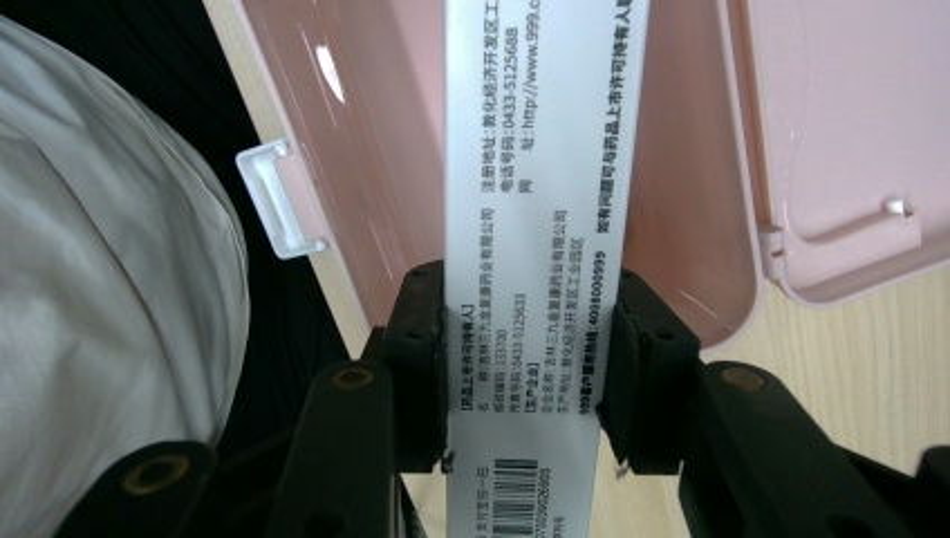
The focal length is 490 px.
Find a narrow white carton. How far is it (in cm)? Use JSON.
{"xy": [545, 54], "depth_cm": 7.6}
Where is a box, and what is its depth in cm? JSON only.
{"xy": [794, 164], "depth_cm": 20.4}
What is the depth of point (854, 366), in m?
0.353
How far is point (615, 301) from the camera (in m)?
0.087
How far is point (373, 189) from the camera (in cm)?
30.1
